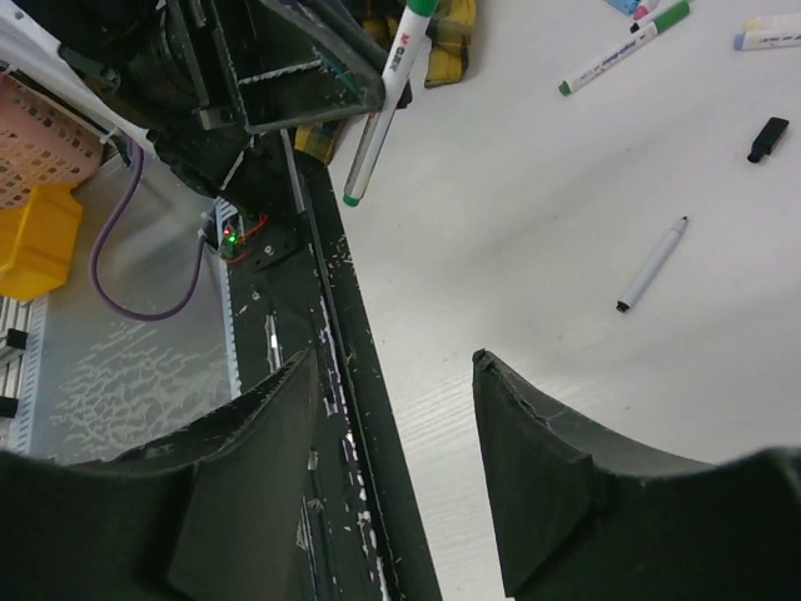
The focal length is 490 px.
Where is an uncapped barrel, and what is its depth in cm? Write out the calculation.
Position in the image: (653, 264)
Endpoints: (620, 310), (687, 218)
Apparent size = sqrt((687 - 620)^2 + (310 - 218)^2) = 114 px
Physical size: about 8.6 cm
Depth = focal length * physical size / apparent size = 490 * 8.6 / 114 = 37.0 cm
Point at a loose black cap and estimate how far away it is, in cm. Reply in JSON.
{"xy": [770, 139], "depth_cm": 34.8}
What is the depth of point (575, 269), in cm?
38.8
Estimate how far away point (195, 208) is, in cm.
65.0
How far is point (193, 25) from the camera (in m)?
0.228
